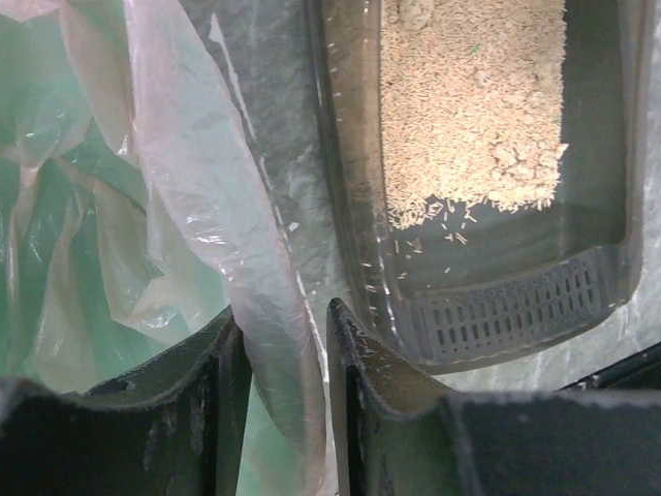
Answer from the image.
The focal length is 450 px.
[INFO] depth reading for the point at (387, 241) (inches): 12.2
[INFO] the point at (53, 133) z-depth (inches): 11.8
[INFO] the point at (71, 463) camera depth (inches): 1.5
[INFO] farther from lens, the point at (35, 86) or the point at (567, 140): point at (567, 140)
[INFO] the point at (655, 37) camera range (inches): 17.9
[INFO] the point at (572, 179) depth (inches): 16.8
